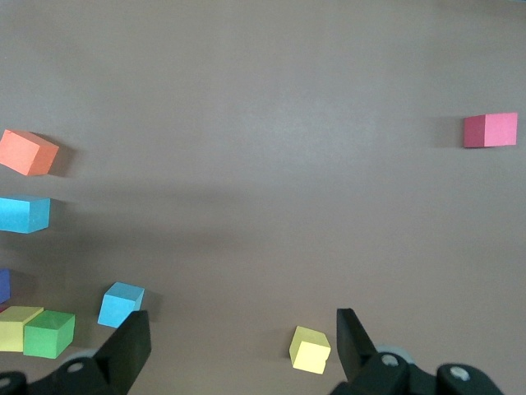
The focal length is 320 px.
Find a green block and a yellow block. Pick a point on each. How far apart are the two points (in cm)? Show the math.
Green block: at (48, 333), depth ≈ 59.1 cm
Yellow block: at (15, 317), depth ≈ 60.1 cm
Difference across the image ≈ 7.4 cm
Depth difference = 60.1 - 59.1 = 1.0 cm
Straight-line distance = √(difference across the image² + depth difference²) = √(7.4² + 1.0²) = 7.5 cm
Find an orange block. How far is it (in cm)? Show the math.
Position in the image: (26, 152)
Opposite edges: (17, 170), (34, 135)
Size in pixels = √((34 - 17)² + (170 - 135)²) = 39 px
Physical size ≈ 7.1 cm
Distance = focal length × physical size / size in pixels = 320 × 7.1 / 39 = 58.3 cm
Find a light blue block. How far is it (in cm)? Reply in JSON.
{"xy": [123, 298], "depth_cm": 59.8}
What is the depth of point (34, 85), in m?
0.592
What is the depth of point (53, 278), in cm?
64.1
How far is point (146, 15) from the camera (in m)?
0.586
